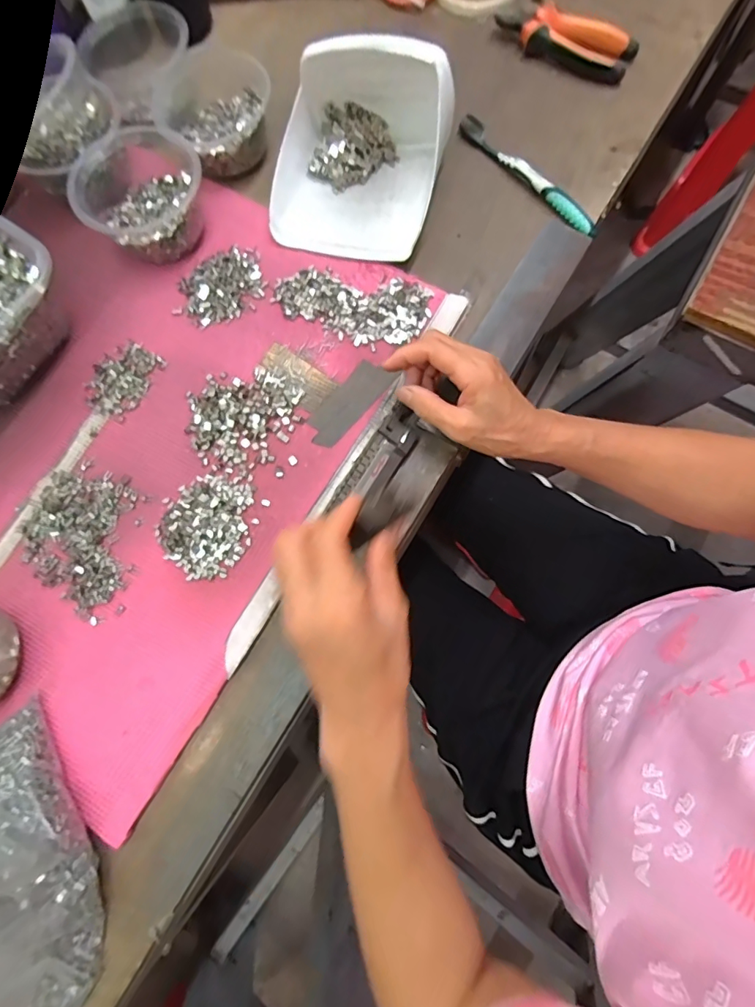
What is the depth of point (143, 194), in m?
0.413
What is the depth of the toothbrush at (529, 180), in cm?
47.0
